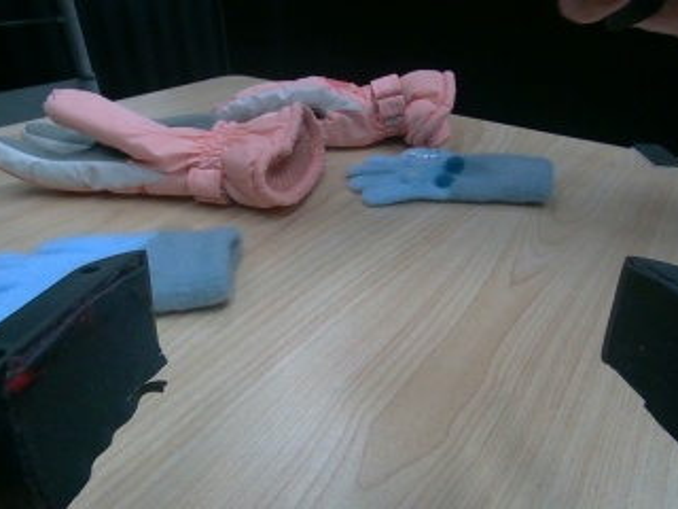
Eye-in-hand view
direct distance the spot at column 664, row 406–the grey palm at column 98, row 170:
30.1 cm.
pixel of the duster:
Not visible.
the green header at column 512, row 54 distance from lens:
Not in the image.
range to the blue knit glove at column 43, row 268:
21.9 cm.
lens-to-spot at column 94, row 43 distance:
93.1 cm.
